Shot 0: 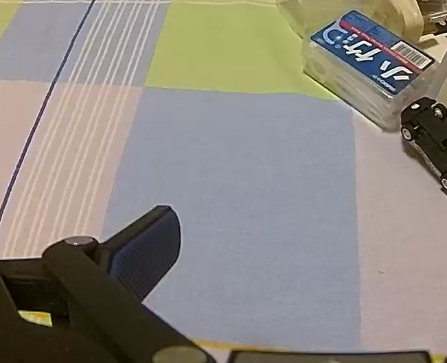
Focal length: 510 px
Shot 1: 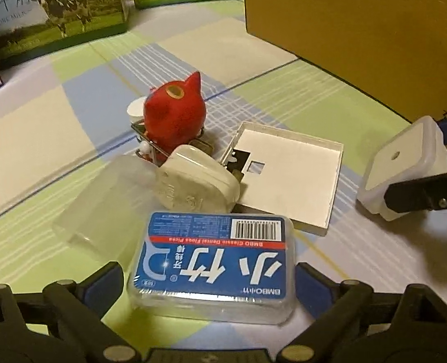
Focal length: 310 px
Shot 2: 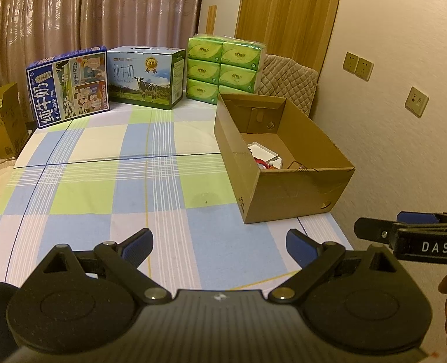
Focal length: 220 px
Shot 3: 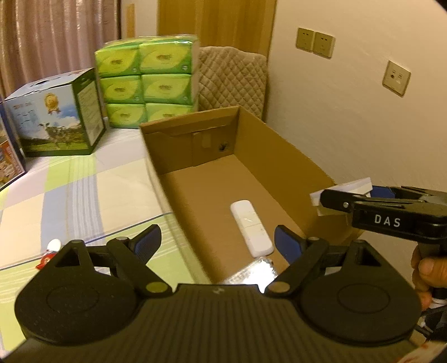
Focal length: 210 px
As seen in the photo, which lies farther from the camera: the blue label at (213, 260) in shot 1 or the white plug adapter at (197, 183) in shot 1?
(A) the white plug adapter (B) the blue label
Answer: A
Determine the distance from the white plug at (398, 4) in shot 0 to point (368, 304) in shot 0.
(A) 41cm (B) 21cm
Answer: B
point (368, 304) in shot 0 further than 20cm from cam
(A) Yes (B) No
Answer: A
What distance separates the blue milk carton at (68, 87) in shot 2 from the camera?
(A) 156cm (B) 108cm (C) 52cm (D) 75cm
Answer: C
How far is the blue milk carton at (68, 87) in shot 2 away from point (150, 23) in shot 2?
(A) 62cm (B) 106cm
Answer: B
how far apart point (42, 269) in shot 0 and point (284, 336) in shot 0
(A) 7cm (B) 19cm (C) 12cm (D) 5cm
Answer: B
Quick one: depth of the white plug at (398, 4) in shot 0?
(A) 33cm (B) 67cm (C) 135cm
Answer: A
